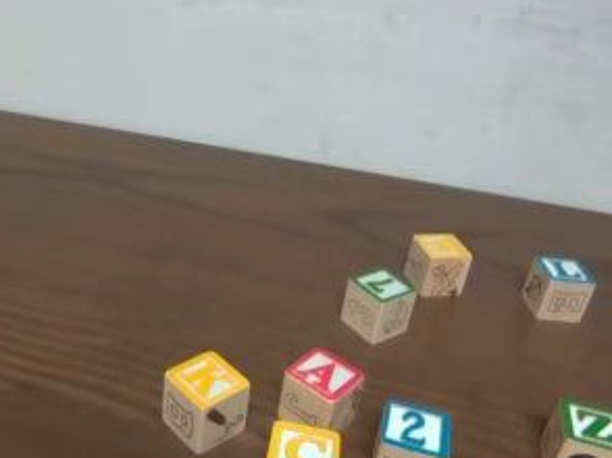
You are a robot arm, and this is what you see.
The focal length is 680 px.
How wide does the hand have to open to take the yellow-faced cube at <438, 265>? Tell me briefly.
About 4.0 cm across.
depth of the yellow-faced cube at <438, 265>
Tell me briefly.
About 43.2 cm.
